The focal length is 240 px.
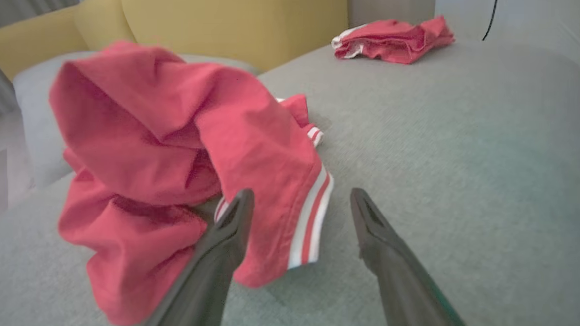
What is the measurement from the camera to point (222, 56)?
2.805ft

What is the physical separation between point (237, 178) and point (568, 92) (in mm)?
377

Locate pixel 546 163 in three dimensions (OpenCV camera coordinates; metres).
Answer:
(0.207, 0.000, 0.179)

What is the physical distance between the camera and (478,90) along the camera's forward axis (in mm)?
268

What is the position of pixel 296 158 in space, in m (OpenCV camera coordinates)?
(0.004, -0.003, 0.133)

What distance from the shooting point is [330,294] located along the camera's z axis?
0.400 ft

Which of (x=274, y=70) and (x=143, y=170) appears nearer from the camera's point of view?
(x=143, y=170)

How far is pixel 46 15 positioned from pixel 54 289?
9.153ft

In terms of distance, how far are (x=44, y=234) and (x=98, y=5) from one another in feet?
5.832

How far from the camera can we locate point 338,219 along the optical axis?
155 mm

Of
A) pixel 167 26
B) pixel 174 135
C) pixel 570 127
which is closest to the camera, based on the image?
pixel 174 135

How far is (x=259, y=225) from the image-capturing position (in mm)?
112

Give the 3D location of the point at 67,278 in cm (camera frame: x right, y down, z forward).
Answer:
(-14.4, 7.5, 15.2)

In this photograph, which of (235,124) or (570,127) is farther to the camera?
(570,127)

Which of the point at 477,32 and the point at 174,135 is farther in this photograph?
the point at 477,32

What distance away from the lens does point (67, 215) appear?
0.428 ft

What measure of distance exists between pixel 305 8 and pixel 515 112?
0.576 meters

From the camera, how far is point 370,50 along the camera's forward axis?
381 millimetres

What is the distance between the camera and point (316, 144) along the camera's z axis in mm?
208

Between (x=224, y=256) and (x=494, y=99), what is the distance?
31.4cm

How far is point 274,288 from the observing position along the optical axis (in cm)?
12.8

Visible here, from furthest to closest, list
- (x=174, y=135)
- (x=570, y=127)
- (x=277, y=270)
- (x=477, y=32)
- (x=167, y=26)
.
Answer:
(x=167, y=26) → (x=477, y=32) → (x=570, y=127) → (x=174, y=135) → (x=277, y=270)

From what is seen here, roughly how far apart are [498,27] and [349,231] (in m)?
0.975
